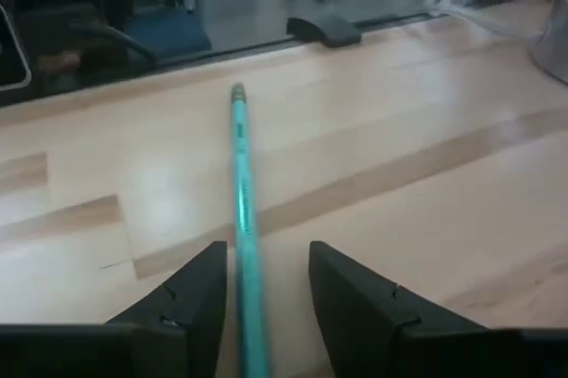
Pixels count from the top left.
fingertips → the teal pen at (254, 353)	0.031 m
